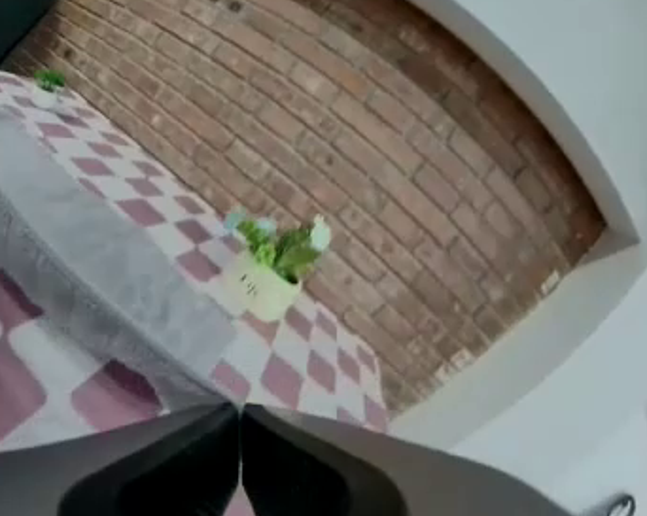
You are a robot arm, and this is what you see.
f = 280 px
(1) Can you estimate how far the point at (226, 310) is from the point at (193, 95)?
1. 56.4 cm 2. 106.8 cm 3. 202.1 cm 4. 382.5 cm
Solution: 1.
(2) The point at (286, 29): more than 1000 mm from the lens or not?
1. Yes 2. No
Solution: 2.
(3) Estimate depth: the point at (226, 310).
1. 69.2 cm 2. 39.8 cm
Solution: 2.
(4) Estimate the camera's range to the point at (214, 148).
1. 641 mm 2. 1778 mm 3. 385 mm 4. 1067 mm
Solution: 1.
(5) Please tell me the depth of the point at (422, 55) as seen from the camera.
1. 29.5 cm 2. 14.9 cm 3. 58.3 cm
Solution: 3.
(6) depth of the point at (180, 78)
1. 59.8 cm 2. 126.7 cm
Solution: 1.
